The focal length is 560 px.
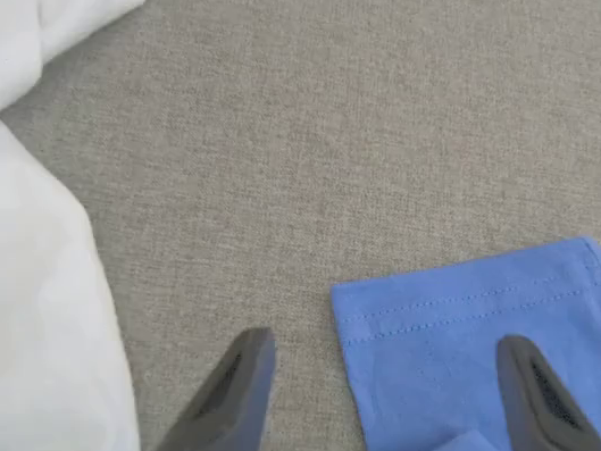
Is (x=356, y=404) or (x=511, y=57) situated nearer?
(x=356, y=404)

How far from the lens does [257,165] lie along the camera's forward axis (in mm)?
200

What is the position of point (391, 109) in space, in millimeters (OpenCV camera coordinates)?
(35, -44, 216)

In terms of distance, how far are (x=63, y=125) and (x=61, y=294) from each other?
64mm

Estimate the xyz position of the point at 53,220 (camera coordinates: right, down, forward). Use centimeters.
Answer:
(-7.3, -0.1, 17.6)

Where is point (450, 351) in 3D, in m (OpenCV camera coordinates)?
(0.048, 0.041, 0.174)

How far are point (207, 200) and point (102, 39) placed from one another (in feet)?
0.24

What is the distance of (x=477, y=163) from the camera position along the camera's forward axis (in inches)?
8.26

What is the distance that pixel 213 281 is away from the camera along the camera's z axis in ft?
0.59

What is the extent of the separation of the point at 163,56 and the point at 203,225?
70 mm

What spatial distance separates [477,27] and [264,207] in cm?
12.7

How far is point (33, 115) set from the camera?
0.20 metres

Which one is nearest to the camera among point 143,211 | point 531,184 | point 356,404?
point 356,404

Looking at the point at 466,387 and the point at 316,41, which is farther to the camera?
the point at 316,41

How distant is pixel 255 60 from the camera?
0.723 feet

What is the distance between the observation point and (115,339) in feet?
0.54

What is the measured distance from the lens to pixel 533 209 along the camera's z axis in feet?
0.67

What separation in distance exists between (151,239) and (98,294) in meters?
0.03

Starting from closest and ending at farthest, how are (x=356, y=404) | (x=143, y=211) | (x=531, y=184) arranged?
1. (x=356, y=404)
2. (x=143, y=211)
3. (x=531, y=184)

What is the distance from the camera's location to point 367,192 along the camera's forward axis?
19.9 centimetres

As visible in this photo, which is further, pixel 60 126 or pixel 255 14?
pixel 255 14

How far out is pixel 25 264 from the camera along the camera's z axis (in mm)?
169
